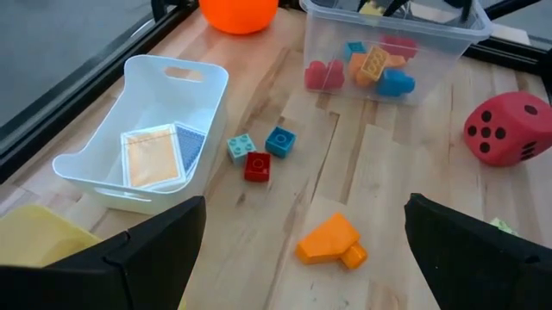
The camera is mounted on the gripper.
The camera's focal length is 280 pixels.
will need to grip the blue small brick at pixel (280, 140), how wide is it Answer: 37 mm
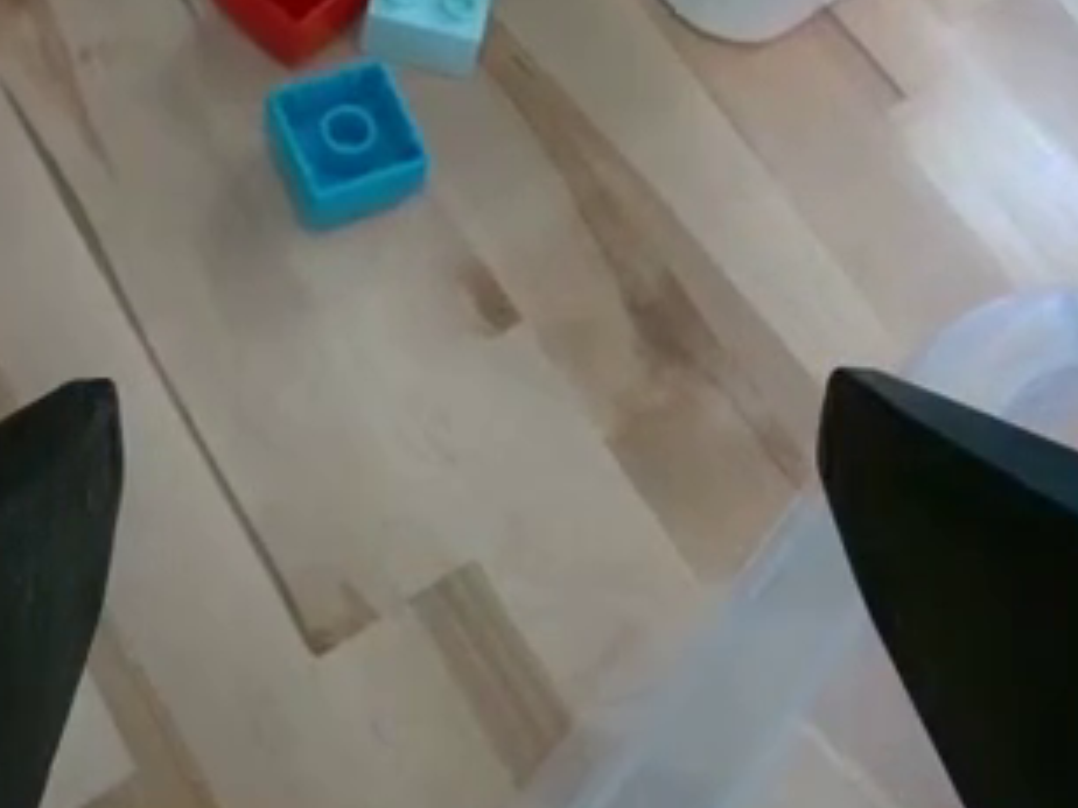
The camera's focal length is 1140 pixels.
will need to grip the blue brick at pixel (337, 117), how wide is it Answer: 35 mm
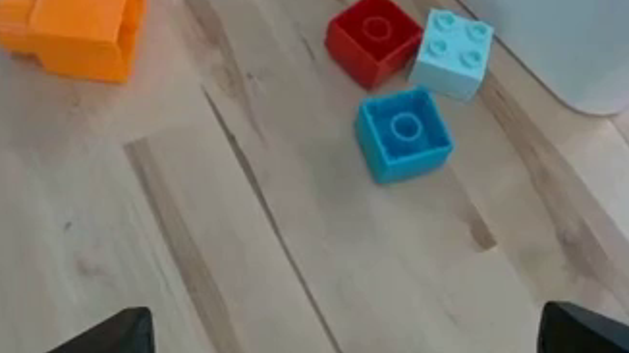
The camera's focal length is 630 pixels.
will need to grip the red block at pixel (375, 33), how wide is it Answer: 37 mm
